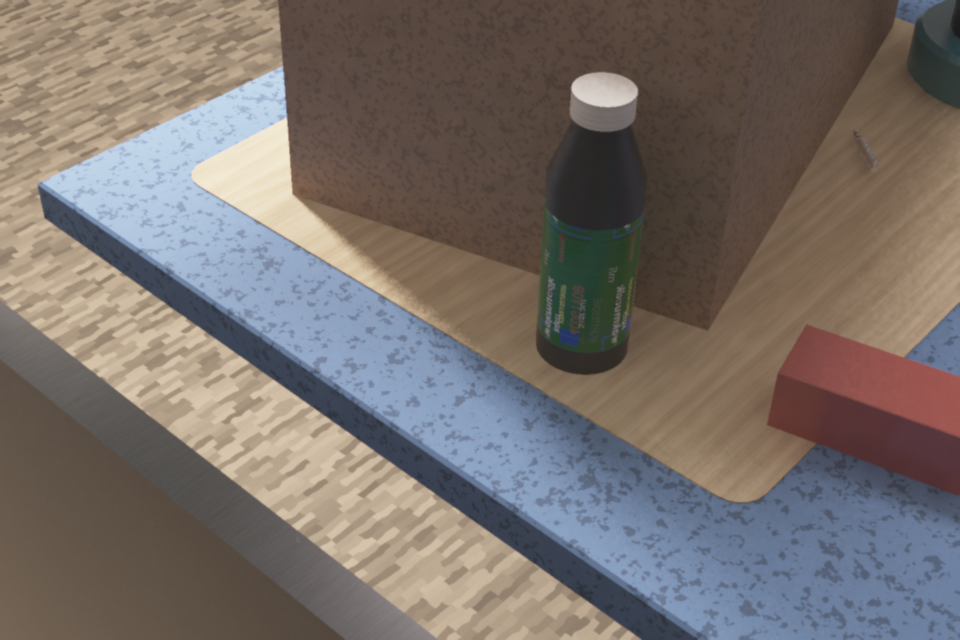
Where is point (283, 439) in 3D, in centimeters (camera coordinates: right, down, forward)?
(-26.0, 15.8, 192.3)

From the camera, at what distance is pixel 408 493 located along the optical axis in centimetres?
185.3

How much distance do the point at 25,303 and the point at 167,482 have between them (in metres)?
1.72

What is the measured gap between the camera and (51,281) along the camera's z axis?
7.108 ft

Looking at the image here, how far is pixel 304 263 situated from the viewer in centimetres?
80.8

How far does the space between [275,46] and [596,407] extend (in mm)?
2119

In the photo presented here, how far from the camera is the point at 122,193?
0.85m

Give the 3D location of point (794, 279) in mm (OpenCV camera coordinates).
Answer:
(174, -22, 805)

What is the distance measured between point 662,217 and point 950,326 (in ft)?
0.57

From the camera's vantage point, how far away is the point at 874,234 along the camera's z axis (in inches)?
33.02

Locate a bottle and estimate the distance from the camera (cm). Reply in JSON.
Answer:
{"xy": [592, 230], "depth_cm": 68.1}

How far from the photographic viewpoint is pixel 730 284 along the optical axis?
0.79 m

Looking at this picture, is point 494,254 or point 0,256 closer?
point 494,254

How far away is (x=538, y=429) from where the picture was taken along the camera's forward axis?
0.71 m

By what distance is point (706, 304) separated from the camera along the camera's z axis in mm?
759

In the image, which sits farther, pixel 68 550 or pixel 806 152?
pixel 806 152

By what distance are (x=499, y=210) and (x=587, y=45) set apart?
4.76 inches

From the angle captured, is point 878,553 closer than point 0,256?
Yes
